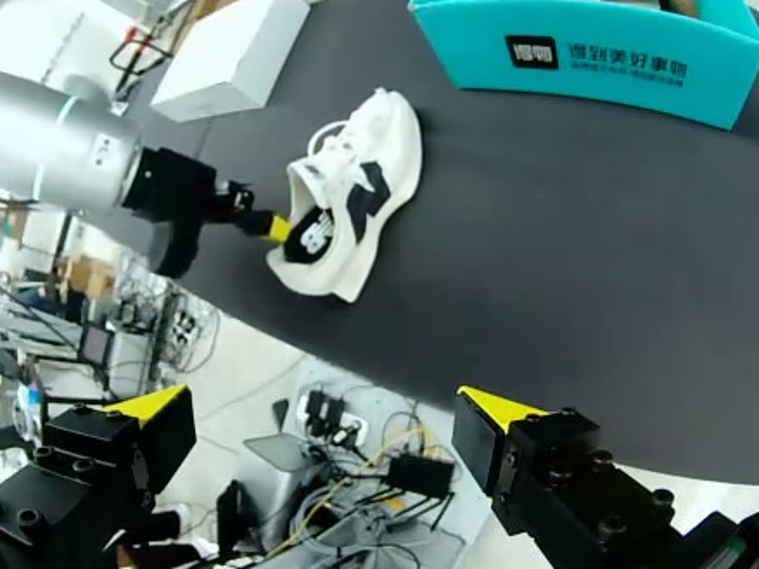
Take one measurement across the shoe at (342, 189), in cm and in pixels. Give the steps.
Physical size ≈ 13.8 cm
Endpoints: (292, 162), (390, 216)
Size in the image = √((390 - 292)² + (216 - 162)²) = 112 px
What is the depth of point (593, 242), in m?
0.31
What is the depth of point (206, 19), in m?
0.79
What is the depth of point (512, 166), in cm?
38.1
